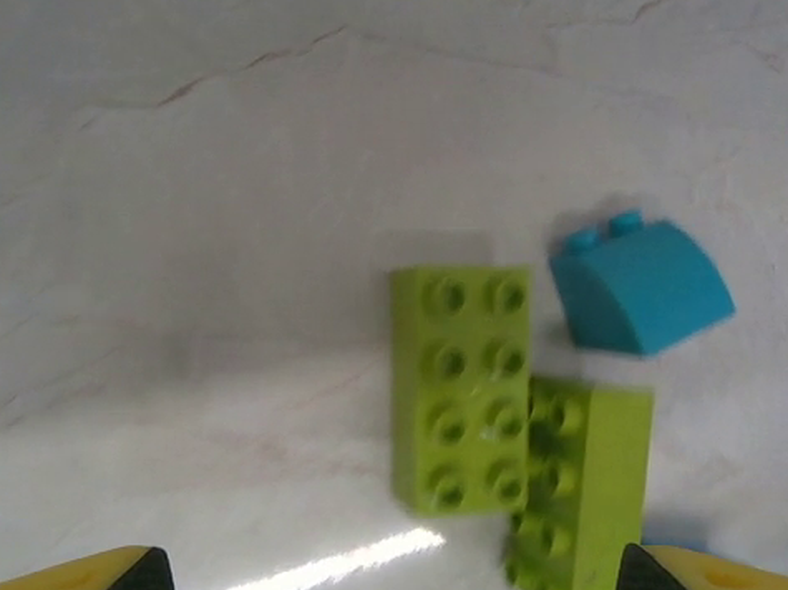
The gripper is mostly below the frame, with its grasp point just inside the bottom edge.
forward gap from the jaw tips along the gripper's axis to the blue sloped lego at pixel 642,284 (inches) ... 3.5
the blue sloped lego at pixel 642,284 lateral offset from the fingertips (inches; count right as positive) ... +2.6
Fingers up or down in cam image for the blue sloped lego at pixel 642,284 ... up
